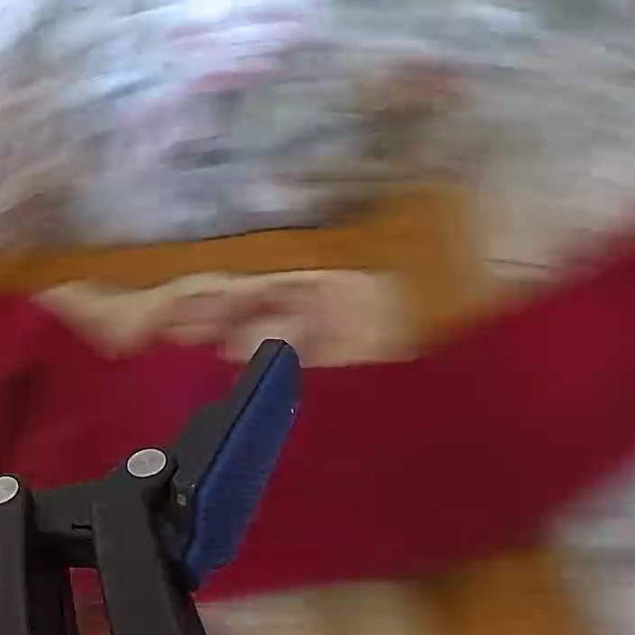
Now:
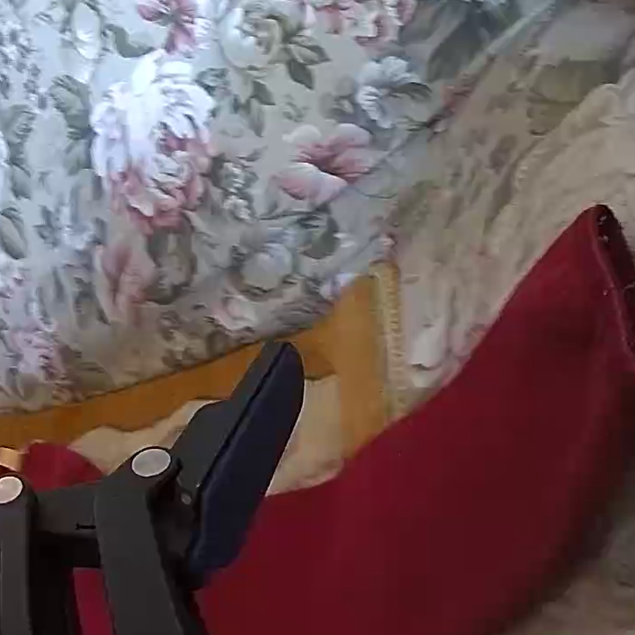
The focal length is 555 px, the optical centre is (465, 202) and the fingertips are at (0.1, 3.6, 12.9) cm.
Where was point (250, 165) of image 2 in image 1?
[325, 57]
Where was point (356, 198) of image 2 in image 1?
[430, 115]
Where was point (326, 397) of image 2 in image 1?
[381, 289]
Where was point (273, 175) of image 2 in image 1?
[348, 74]
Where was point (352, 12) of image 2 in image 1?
out of view
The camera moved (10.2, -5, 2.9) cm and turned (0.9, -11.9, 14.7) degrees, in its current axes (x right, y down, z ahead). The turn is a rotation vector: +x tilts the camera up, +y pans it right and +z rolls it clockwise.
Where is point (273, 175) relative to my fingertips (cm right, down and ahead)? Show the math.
Match in image 1: (348, 74)
Lens distortion: small
Corrected for the turn = (348, 74) rotated by (-0.9, 11.9, -14.7) degrees = (437, 105)
Disparity in x = 437 - 273 = 164 px
Pixels from centre = 437 - 465 = -28 px
Depth = (focal length * move right - pixels from centre * move ahead) / disparity = (555 * 10.2 - (-28) * 2.9) / 164 = (5661 - (-81.2)) / 164 = 5742.2 / 164 = 35.0 cm
Right of the camera ~ -12.6 cm
Down from the camera ~ -1.7 cm
Offset = (right, down, depth) - fingertips = (-12.6, -1.7, 35.0) - (0.1, 3.6, 12.9) = (-12.7, -5.3, 22.1) cm
Between the fingers? no
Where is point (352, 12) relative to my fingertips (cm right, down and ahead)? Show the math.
Match in image 1: out of view, so can't triangulate
Estimated depth ~ 32.0 cm
Right of the camera ~ -6.9 cm
Down from the camera ~ -11.6 cm
Offset = (right, down, depth) - fingertips = (-6.9, -11.6, 32.0) - (0.1, 3.6, 12.9) = (-7.0, -15.2, 19.1) cm
Between the fingers? no
